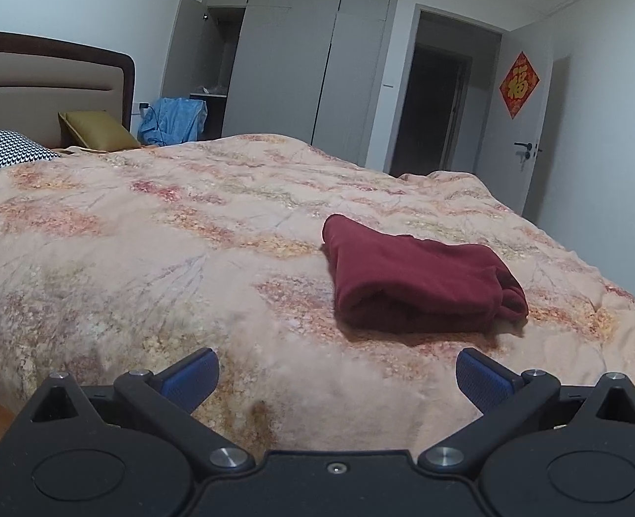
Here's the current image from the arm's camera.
Quick one: the point at (x=130, y=358) nearer the lens than the point at (x=486, y=125)? Format: JSON
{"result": true}
In this picture, how far from the camera is the point at (x=220, y=332) in m? Format: JSON
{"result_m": 0.33}
Camera distance of the point at (x=413, y=225) in m? Format: JSON
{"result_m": 0.83}
Please tell me the depth of the point at (x=266, y=79) as seen from the camera. Measure in m. Format: JSON
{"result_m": 2.94}
How long would a straight line from the point at (x=384, y=40) to the point at (x=220, y=332) be in m? Format: JSON
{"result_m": 3.17}
Let me know the depth of the point at (x=207, y=40). Measure in m. Format: JSON
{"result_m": 3.10}
Does the point at (x=384, y=40) fall at a range of less than 6 metres from the camera? Format: JSON
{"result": true}
